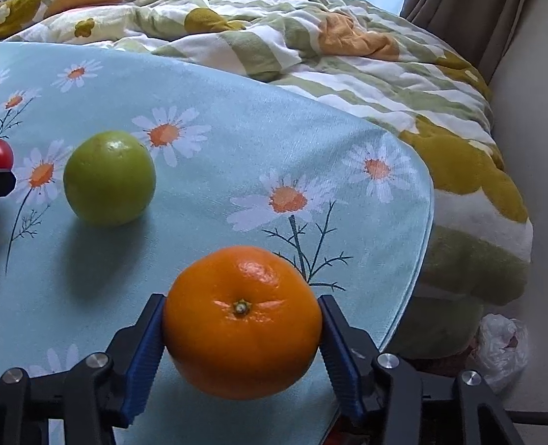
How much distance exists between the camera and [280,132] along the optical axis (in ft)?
0.69

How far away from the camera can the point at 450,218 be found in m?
0.33

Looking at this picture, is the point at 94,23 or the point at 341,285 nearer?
the point at 341,285

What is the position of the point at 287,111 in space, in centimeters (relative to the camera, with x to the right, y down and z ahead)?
(1.2, -8.6, 22.4)

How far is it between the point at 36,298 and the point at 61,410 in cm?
11.0

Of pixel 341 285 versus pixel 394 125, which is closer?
pixel 341 285

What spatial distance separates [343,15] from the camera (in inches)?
26.29

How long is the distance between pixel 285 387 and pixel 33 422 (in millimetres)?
81

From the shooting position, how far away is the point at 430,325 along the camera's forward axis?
16.35 inches

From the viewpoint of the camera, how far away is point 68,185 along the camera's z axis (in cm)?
12.9

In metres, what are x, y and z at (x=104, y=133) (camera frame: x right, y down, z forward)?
(-0.087, -0.047, 0.134)

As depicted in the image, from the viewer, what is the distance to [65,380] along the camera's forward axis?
57 mm

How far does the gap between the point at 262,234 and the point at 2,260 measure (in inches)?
6.76

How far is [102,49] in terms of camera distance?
252 mm

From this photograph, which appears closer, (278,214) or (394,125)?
(278,214)

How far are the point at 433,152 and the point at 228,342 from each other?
15.77 inches

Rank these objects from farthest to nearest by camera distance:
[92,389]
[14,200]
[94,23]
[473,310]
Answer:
[94,23], [473,310], [14,200], [92,389]

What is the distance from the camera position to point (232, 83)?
235 millimetres

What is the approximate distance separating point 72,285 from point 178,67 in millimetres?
208

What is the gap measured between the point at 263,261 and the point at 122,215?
8.1 centimetres

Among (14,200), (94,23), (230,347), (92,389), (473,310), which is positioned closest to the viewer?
(92,389)

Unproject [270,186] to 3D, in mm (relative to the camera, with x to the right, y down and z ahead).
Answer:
(-2, -22, 187)

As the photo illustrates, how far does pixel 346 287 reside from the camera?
0.529 feet
